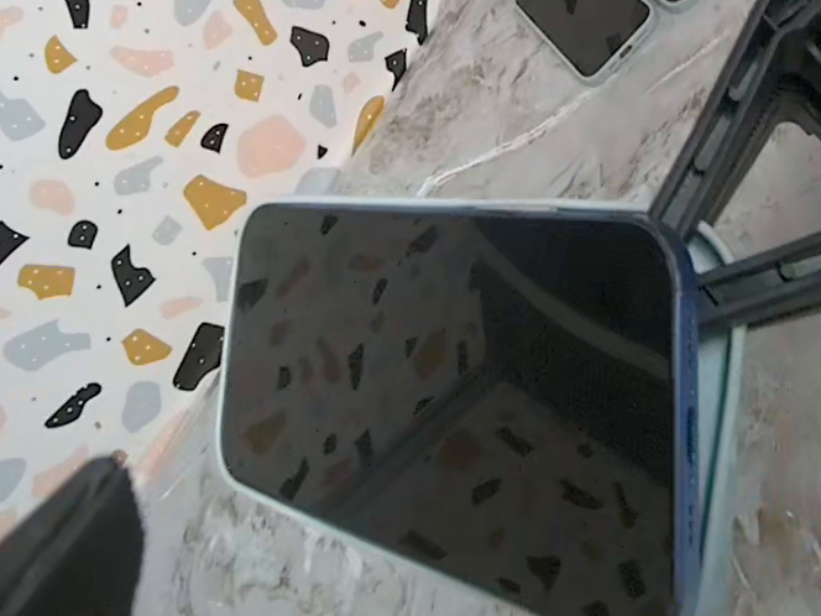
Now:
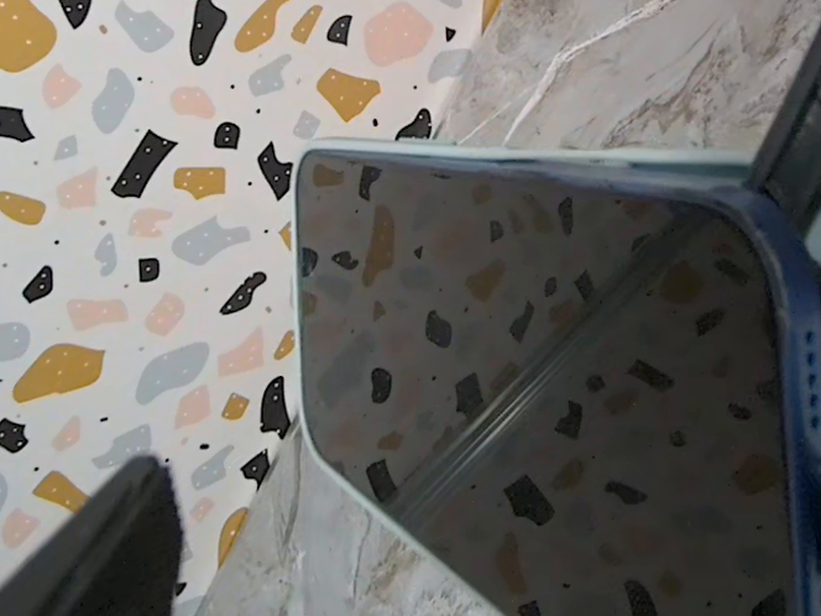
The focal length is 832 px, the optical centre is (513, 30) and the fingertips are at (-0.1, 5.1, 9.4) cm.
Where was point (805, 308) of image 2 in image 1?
[688, 292]
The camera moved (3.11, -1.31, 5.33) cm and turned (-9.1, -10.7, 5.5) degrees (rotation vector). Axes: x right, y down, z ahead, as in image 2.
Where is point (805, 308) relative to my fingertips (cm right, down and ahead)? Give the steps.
Same point in image 1: (688, 292)
Lens distortion: small
Without the rotation = (688, 292) rotated by (9.1, 10.7, -5.5) degrees = (869, 138)
Disparity in y = 138 − 308 = -170 px
Pixels from centre = 138 − 30 = 108 px
Depth = (focal length × move down − pixels from centre × move ahead) ÷ disparity = (832 × (-1.31) − 108 × 5.33) ÷ (-170) = (-1089.92 − 575.64) ÷ (-170) = -1665.56 ÷ (-170) = 9.8 cm
Right of the camera ≈ 3.4 cm
Down from the camera ≈ 3.1 cm
Offset = (right, down, depth) − fingertips = (3.4, 3.1, 9.8) − (-0.1, 5.1, 9.4) = (3.5, -2.0, 0.4) cm
Between the fingers? maybe
